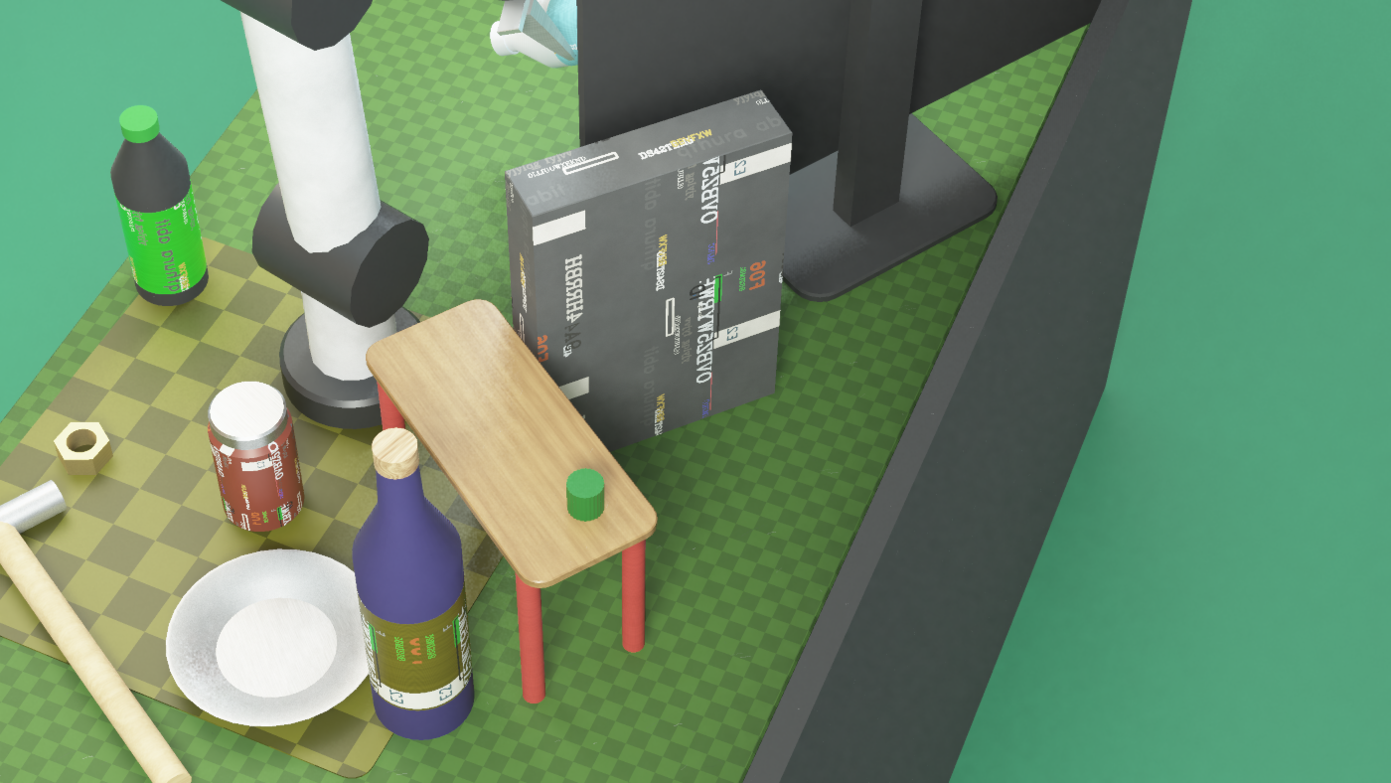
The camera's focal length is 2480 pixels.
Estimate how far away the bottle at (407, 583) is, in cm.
169.9
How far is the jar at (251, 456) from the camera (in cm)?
185.3
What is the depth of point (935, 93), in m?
2.177
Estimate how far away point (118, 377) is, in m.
2.066
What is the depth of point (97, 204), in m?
3.038
